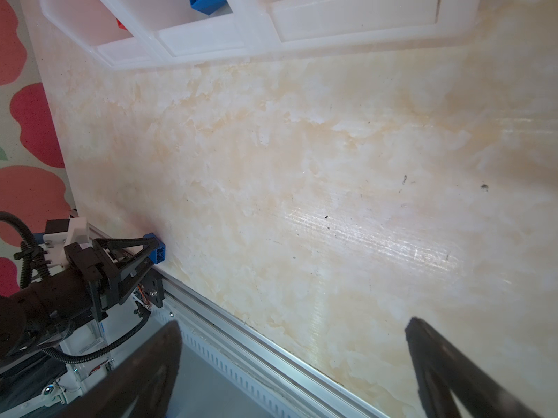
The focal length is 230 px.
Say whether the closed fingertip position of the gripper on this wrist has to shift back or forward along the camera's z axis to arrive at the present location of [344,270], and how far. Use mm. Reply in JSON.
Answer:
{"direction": "forward", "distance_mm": 117}

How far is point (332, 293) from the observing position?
229mm

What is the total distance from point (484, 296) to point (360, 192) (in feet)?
0.350

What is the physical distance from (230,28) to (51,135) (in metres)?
0.670

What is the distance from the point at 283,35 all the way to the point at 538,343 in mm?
250

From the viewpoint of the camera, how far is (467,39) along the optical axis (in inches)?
4.83

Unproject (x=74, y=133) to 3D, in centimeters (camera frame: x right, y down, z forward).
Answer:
(-40.9, -14.3, 49.5)

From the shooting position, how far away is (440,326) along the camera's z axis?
0.579 feet

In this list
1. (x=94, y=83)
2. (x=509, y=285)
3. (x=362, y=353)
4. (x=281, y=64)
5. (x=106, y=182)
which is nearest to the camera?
(x=509, y=285)

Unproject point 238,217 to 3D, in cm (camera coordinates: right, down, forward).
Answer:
(-4.6, 0.8, 27.7)

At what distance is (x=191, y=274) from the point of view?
14.83 inches

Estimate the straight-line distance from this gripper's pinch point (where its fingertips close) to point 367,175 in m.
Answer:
0.126

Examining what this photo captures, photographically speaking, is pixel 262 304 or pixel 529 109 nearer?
pixel 529 109

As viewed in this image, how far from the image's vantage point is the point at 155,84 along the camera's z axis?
299mm

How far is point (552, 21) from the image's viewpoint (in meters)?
0.103

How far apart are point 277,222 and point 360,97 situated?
13.4cm

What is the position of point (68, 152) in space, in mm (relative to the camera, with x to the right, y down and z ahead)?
(-461, -119, 545)

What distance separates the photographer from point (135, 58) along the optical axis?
249mm

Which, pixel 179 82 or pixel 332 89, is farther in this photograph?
pixel 179 82

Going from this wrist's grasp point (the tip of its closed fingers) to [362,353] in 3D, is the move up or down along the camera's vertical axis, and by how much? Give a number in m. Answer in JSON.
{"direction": "down", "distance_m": 0.085}

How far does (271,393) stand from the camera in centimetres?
33.6

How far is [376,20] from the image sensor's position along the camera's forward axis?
0.116 metres

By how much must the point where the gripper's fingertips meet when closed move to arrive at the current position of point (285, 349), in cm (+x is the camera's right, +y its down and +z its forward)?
(0.4, 11.7, 20.3)

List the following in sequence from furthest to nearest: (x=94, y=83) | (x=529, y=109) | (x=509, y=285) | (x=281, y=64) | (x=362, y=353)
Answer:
(x=94, y=83), (x=362, y=353), (x=281, y=64), (x=509, y=285), (x=529, y=109)

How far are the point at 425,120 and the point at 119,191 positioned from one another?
0.487m

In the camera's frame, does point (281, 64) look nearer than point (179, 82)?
Yes

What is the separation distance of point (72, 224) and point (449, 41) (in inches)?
19.11
